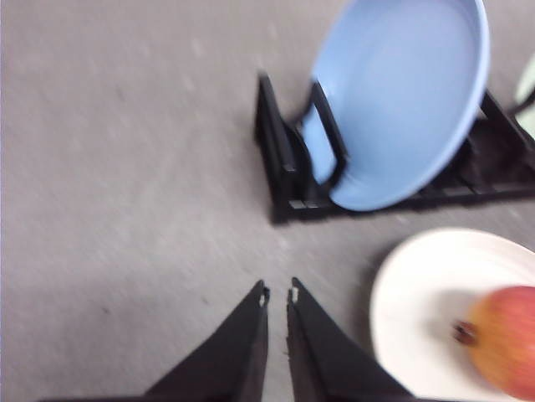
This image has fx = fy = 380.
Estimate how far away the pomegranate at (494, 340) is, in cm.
26.3
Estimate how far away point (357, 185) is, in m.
0.351
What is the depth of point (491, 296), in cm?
28.1
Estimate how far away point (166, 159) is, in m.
0.388
